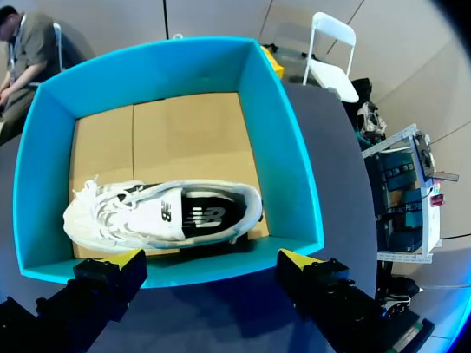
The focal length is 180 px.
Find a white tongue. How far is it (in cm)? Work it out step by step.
Position in the image: (156, 217)
Opposite edges: (154, 196), (156, 238)
Size in the image = √((156 - 154)² + (238 - 196)²) = 42 px
True size ≈ 4.4 cm
Distance = focal length · true size / size in the image = 180 · 4.4 / 42 = 18.9 cm
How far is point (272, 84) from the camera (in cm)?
19.8
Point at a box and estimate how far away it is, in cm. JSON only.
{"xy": [158, 71], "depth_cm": 24.8}
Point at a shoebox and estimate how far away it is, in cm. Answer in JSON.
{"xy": [180, 93], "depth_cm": 31.6}
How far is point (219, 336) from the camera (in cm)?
24.5
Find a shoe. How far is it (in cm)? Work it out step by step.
Position in the image: (179, 214)
Opposite edges: (162, 183), (162, 248)
Size in the image = 248 - 183 = 65 px
True size ≈ 6.8 cm
Distance = focal length · true size / size in the image = 180 · 6.8 / 65 = 18.8 cm
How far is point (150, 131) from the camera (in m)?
0.307
